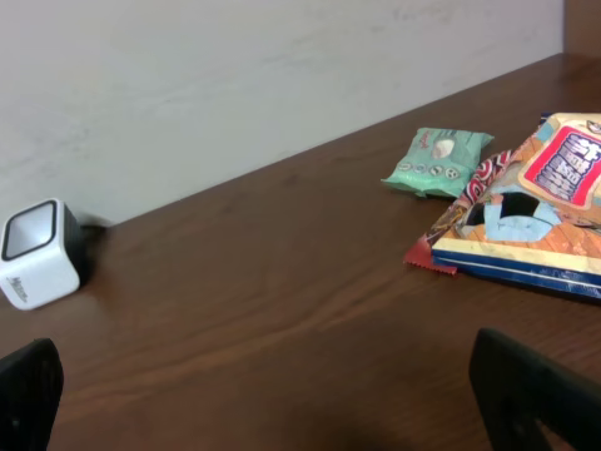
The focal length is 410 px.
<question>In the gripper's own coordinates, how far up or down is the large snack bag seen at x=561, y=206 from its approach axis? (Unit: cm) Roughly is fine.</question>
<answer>3 centimetres down.</answer>
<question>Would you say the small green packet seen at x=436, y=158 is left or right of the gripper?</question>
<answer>Right.</answer>
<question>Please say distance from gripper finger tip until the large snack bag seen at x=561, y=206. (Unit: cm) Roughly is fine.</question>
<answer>28 centimetres.</answer>
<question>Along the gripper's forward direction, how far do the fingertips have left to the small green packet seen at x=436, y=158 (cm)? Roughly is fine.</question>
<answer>34 centimetres.</answer>
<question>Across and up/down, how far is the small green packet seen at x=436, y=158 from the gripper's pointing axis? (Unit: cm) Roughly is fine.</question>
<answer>18 centimetres right; 4 centimetres down.</answer>
